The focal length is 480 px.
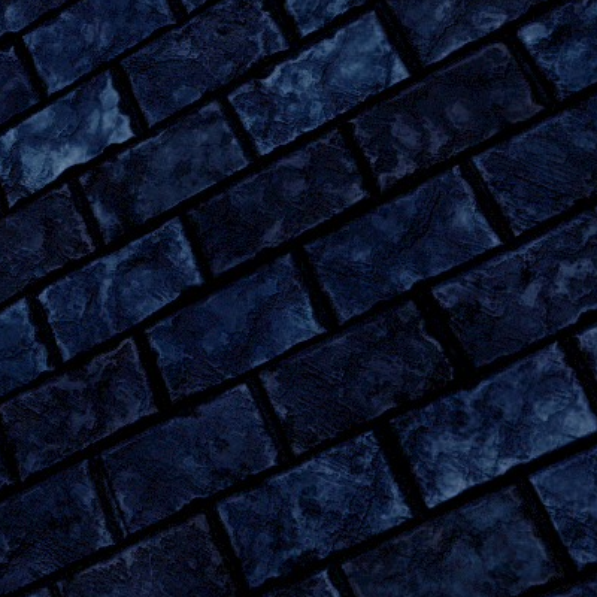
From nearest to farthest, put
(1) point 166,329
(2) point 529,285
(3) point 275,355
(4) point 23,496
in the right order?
(2) point 529,285
(3) point 275,355
(1) point 166,329
(4) point 23,496

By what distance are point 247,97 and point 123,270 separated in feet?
1.47

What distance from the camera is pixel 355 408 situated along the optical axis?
36.0 inches

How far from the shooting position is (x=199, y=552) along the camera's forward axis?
987 mm

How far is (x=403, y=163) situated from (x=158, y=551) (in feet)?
2.97

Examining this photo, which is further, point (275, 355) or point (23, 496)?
point (23, 496)

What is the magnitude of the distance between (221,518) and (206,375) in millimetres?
276

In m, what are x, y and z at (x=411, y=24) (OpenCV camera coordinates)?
(0.23, -0.55, 0.91)

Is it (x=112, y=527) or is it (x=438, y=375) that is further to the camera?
(x=112, y=527)

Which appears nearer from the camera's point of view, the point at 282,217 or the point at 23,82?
the point at 282,217

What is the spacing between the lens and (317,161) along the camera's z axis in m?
0.95

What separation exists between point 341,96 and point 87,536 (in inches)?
40.6

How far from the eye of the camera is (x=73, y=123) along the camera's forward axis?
110 cm

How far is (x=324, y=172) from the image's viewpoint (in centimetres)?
94

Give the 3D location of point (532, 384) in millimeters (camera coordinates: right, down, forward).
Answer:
(424, 154, 830)

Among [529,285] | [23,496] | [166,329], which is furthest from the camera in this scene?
[23,496]

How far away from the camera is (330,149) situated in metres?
0.94

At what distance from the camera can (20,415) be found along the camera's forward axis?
110 cm

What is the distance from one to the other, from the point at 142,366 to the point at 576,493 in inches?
33.8

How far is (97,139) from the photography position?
3.55 feet

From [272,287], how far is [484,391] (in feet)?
1.48

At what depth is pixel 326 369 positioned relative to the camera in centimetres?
93

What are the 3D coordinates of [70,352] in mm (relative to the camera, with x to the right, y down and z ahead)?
(-474, 111, 1079)
